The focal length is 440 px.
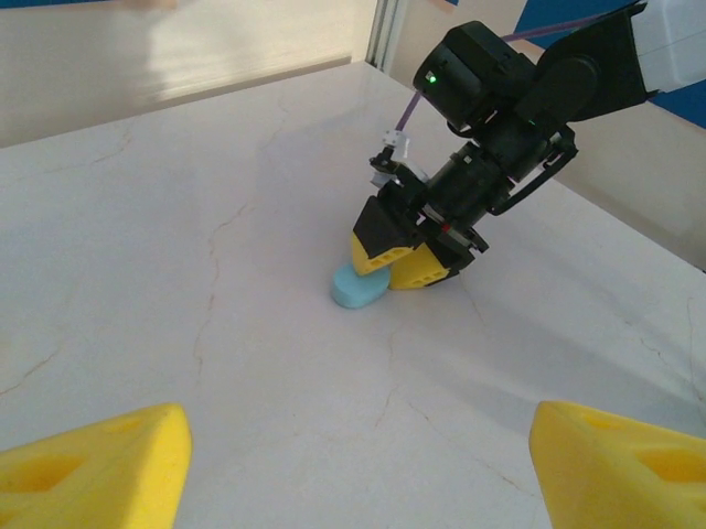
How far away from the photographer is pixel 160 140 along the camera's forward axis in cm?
53.0

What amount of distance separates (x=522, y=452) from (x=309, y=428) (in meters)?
0.173

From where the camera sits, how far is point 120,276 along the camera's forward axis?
39.0 centimetres

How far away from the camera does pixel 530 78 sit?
33.2 cm

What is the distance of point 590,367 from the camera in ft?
1.374

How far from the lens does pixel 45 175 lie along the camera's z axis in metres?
0.453

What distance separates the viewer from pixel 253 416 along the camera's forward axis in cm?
32.8

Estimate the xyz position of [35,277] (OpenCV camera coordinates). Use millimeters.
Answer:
(-276, 12, 372)

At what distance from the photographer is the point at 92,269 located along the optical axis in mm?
388

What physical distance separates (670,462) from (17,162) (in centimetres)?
58.4

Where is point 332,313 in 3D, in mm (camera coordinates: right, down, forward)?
(-20, 46, 406)

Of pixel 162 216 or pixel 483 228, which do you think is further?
pixel 483 228

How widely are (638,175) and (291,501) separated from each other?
0.645m

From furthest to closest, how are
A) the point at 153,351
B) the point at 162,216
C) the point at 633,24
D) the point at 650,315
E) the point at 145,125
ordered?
the point at 145,125 → the point at 650,315 → the point at 162,216 → the point at 153,351 → the point at 633,24

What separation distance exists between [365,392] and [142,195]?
31.4cm

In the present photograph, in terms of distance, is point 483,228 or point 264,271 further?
point 483,228

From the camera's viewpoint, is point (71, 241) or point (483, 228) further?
point (483, 228)

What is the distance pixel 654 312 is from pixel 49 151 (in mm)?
708

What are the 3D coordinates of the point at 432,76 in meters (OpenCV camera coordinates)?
(0.065, -0.154, 0.354)

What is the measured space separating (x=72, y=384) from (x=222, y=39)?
0.494 meters

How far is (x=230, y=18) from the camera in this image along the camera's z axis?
590 millimetres

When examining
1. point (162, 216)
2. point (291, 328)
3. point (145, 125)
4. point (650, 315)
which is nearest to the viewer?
point (291, 328)

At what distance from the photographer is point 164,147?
52.4 centimetres
